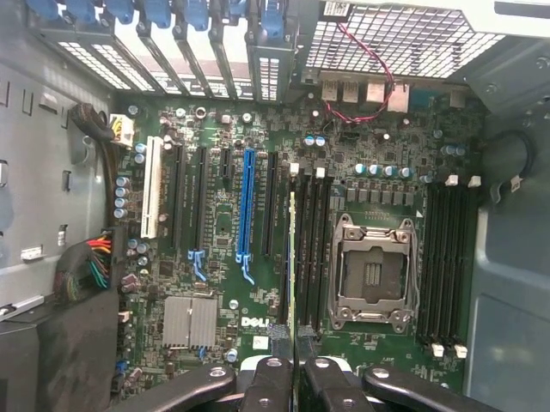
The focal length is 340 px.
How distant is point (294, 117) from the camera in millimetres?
296

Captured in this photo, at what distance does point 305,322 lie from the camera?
0.294 metres

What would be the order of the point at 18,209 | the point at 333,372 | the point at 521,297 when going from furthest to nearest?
the point at 521,297
the point at 18,209
the point at 333,372

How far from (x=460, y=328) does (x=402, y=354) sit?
2.20 inches

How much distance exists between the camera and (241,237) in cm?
28.9

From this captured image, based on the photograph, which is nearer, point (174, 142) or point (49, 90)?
point (49, 90)

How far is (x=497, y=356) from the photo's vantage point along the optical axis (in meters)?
0.265

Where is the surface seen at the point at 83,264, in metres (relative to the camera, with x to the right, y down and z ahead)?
(-0.137, 0.040, 0.241)

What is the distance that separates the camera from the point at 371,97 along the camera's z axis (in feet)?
0.884

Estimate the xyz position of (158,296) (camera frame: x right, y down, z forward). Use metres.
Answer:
(-0.101, 0.076, 0.296)

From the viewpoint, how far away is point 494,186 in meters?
0.281

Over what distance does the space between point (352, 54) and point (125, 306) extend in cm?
27.3

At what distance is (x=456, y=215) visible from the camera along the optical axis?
29.8 cm

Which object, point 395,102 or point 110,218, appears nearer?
point 395,102

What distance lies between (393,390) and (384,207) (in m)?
0.230

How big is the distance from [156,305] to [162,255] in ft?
0.145

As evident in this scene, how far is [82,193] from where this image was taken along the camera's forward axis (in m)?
0.256

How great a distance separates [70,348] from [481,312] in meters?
0.314

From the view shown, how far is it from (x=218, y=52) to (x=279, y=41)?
1.59 inches

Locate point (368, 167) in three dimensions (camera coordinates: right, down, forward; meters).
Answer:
(0.083, -0.037, 0.298)

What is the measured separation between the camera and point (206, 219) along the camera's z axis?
29.6cm

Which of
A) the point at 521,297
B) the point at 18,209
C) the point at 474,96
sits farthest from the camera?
the point at 474,96

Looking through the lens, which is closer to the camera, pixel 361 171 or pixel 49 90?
pixel 49 90
